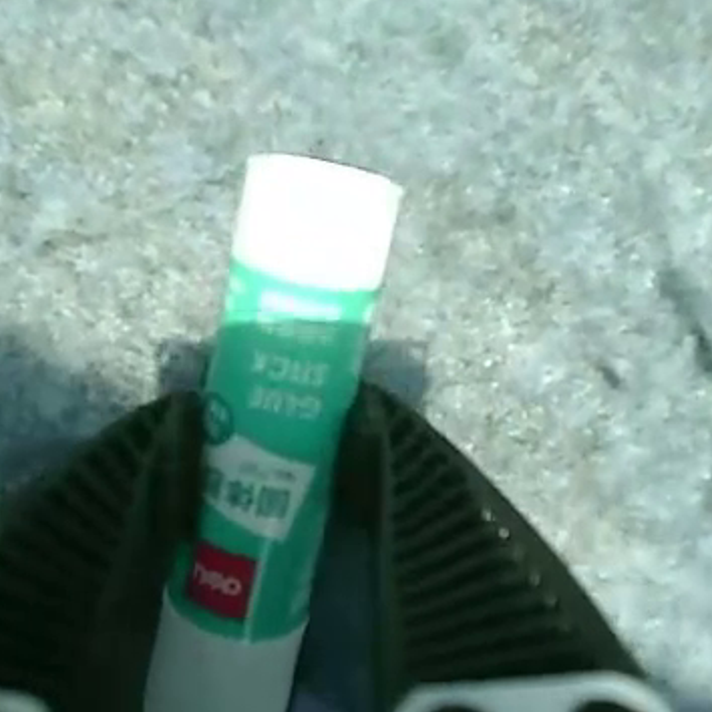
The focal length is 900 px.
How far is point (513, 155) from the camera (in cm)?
12.1
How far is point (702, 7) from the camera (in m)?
0.117
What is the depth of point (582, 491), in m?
0.130
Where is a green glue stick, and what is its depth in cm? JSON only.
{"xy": [316, 218], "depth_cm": 11.0}
